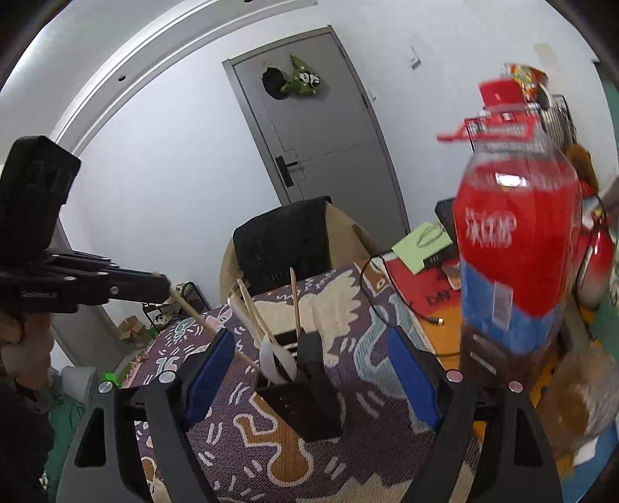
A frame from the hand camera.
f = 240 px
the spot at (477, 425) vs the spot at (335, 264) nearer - the spot at (477, 425)
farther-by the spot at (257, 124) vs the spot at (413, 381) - 138.3 cm
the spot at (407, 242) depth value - 54.7 cm
